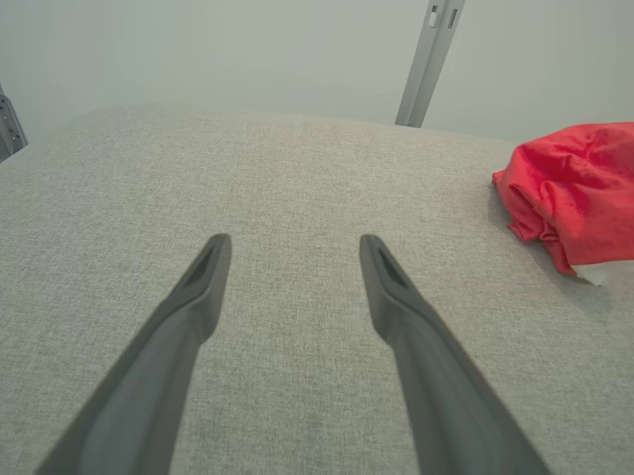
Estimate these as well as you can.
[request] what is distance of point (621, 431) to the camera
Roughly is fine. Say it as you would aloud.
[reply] one hundred eighty-six millimetres
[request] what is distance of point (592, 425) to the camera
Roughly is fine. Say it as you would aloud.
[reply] one hundred eighty-five millimetres
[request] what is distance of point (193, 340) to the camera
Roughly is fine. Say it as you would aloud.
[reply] seventy-six millimetres
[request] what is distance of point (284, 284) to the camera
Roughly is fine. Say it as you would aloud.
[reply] two hundred sixteen millimetres
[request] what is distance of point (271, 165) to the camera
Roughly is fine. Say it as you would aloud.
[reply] three hundred nineteen millimetres
